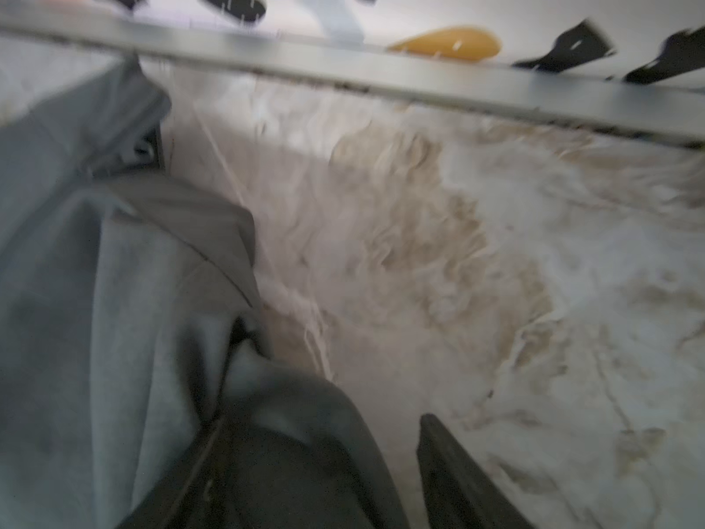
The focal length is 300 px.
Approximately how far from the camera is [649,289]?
0.136 metres

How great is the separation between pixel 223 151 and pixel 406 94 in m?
0.111

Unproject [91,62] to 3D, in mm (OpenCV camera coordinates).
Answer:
(-185, -134, 192)

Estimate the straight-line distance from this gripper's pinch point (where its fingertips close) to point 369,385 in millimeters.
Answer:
52

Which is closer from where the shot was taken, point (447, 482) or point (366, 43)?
point (447, 482)

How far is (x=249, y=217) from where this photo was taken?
158 millimetres

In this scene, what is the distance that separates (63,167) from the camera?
11.8cm

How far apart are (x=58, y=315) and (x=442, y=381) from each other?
0.529 feet

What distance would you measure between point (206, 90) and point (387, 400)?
19.6 cm

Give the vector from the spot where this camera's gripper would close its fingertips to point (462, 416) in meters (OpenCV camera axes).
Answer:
(0.058, 0.013, 0.042)

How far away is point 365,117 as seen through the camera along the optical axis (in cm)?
16.1

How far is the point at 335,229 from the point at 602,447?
0.140 meters

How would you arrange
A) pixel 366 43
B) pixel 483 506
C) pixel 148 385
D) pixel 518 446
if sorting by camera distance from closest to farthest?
1. pixel 483 506
2. pixel 148 385
3. pixel 518 446
4. pixel 366 43

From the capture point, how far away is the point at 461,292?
143mm

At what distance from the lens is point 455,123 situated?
154mm

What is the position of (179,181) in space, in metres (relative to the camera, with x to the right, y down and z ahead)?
(-0.097, -0.043, 0.156)

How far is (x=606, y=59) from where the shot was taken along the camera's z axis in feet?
0.524

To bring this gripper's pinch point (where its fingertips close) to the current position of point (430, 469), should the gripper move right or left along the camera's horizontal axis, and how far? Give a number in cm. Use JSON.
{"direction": "right", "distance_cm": 3.2}

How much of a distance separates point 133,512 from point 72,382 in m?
0.072

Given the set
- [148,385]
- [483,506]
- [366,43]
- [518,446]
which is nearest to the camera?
[483,506]

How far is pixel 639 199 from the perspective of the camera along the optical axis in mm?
140

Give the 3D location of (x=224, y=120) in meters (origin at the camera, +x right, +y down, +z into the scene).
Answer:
(-0.077, -0.081, 0.171)

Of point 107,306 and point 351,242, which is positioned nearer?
point 107,306

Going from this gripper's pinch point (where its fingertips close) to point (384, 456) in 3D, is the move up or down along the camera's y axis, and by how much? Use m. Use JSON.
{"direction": "down", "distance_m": 0.032}

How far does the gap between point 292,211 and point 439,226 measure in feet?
0.249

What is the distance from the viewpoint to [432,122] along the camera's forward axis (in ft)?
0.512

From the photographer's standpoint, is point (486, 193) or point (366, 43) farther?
point (366, 43)
